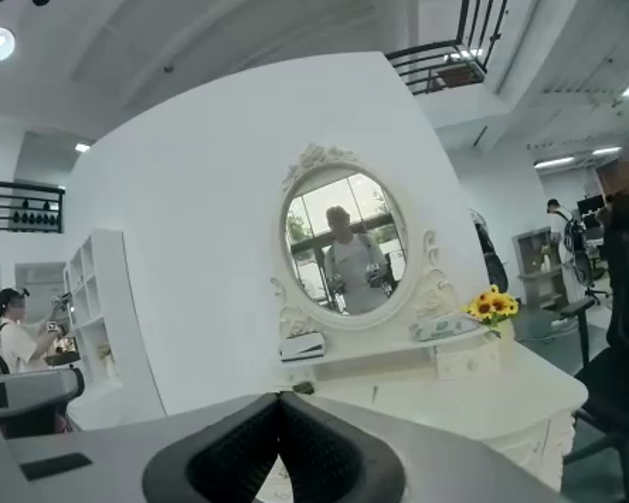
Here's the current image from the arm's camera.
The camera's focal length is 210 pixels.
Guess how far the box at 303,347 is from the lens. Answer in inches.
About 27.1 inches.

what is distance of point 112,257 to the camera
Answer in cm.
About 114.0 centimeters.

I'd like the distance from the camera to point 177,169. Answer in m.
About 1.098 meters.

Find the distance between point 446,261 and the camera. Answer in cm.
About 69.4 centimeters.

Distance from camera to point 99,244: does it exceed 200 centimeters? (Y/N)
N.

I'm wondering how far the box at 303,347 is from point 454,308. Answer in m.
About 0.529 meters.

